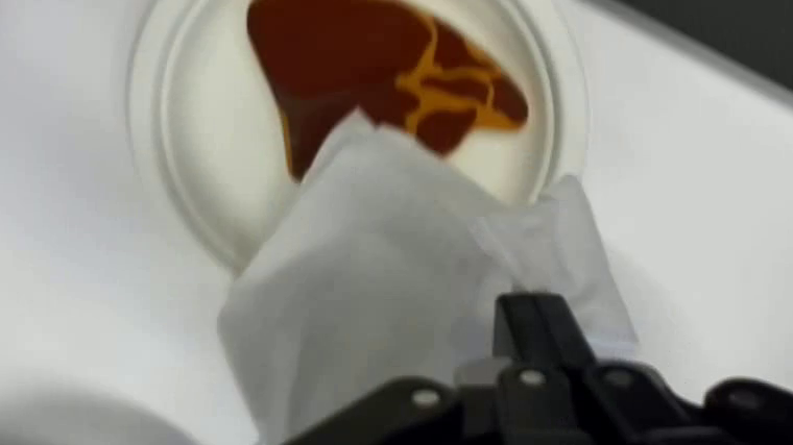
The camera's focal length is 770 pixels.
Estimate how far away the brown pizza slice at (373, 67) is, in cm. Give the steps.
True size ≈ 7.4 cm
Edge pixels: (267, 83), (484, 51)
Apparent size = √((484 − 267)² + (83 − 51)²) = 219 px
Distance from the camera = focal length × true size ÷ apparent size = 770 × 7.4 ÷ 219 = 26.0 cm
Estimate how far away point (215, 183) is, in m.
0.280
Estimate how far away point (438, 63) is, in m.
0.259
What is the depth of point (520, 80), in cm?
26.4
